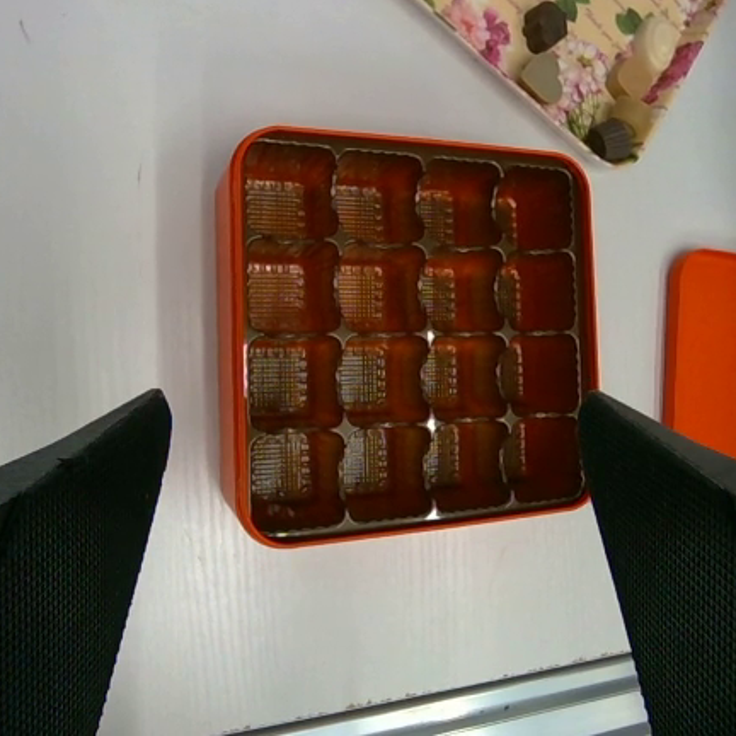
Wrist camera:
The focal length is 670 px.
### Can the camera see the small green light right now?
no

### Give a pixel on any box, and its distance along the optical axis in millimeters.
(373,413), 335 mm

